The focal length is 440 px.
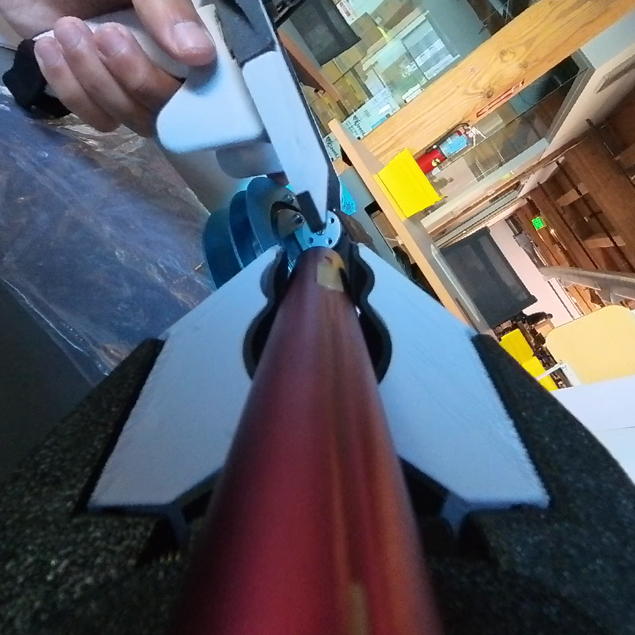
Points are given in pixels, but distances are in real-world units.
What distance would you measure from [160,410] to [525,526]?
0.060m

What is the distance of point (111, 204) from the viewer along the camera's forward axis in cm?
23.3

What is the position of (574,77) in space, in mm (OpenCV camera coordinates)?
(2243, -2098, 3632)

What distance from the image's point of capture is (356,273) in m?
0.124

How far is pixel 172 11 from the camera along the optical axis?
154 millimetres

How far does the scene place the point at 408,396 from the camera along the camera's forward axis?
80mm

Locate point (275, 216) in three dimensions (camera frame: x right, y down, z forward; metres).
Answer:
(-0.020, -0.049, 0.206)

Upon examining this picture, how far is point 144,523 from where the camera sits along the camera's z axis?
0.205ft

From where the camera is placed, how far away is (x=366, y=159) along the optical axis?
4.703 feet

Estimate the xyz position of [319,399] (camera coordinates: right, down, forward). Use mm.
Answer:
(0, 12, 66)

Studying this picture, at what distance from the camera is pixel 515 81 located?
234.3cm

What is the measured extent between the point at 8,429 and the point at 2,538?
9.3 cm

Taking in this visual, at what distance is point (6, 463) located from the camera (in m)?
0.133

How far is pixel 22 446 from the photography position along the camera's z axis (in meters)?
0.139
